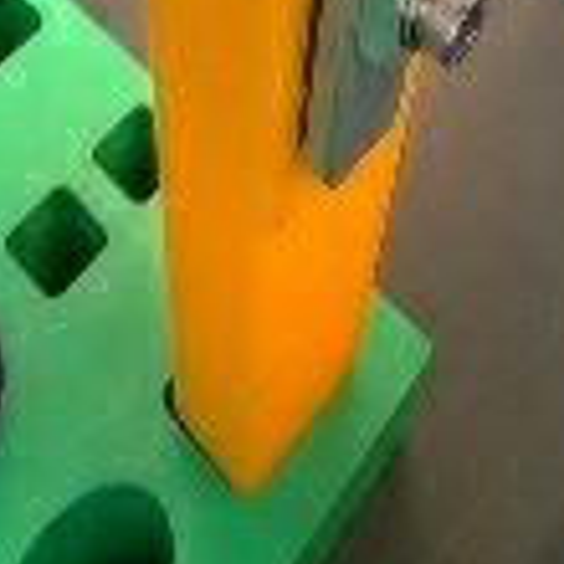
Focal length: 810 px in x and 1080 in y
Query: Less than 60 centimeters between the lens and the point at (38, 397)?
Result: Yes
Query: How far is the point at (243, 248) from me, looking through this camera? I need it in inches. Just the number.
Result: 6.7
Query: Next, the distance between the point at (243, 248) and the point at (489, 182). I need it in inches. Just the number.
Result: 8.1
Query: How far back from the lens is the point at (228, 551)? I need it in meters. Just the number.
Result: 0.228
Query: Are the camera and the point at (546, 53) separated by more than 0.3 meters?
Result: Yes
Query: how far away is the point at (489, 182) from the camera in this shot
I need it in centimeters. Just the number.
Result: 35.1
